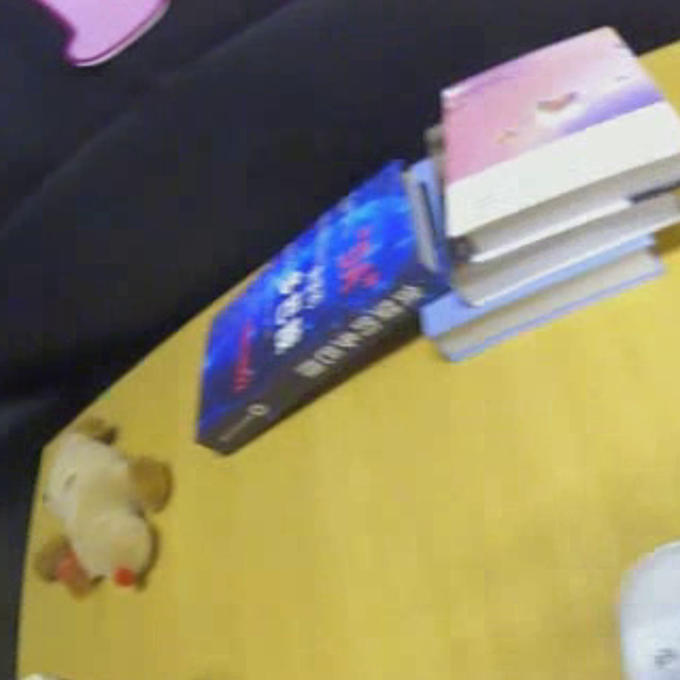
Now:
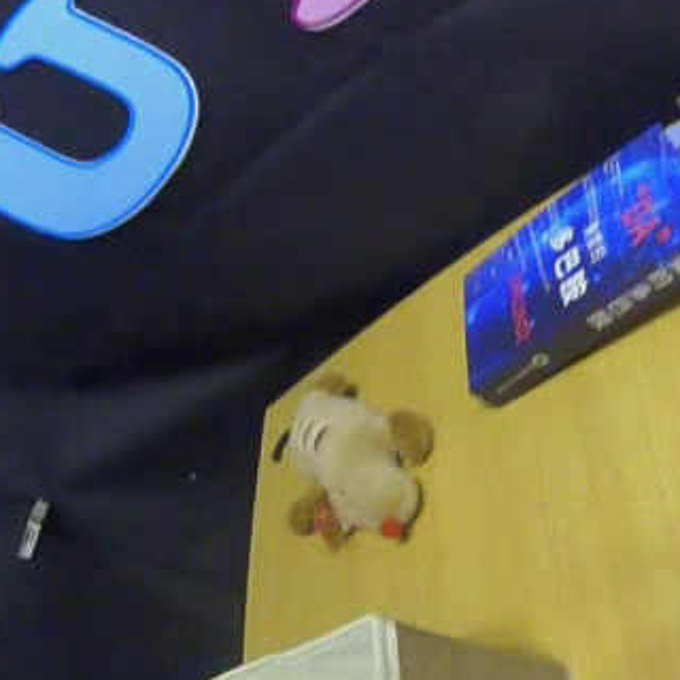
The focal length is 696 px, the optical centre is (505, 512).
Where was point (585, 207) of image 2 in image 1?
[315, 249]
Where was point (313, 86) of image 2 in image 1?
[81, 123]
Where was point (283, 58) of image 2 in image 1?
[60, 95]
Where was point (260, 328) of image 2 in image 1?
[34, 368]
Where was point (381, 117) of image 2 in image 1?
[146, 154]
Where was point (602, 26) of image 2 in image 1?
[371, 56]
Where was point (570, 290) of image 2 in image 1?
[286, 337]
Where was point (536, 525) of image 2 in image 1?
[247, 578]
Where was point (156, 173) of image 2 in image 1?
out of view
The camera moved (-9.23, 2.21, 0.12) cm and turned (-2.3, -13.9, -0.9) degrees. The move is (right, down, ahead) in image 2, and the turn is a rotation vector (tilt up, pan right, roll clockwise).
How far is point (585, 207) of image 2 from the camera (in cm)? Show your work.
Match in image 1: (315, 249)
Lens distortion: too large to triangulate
Estimated depth ≈ 54.3 cm
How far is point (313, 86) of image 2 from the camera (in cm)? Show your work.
Match in image 1: (81, 123)
Lens distortion: too large to triangulate
Estimated depth ≈ 57.4 cm
